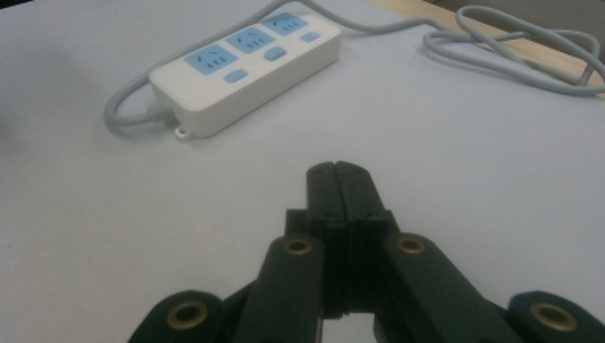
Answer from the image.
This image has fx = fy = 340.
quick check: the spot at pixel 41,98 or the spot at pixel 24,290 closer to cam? spot at pixel 24,290
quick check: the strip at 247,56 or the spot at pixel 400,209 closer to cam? spot at pixel 400,209
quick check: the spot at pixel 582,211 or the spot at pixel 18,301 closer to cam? spot at pixel 18,301
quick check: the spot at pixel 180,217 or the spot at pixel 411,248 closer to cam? spot at pixel 411,248
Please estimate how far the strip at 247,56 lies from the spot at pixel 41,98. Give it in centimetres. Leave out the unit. 18.1
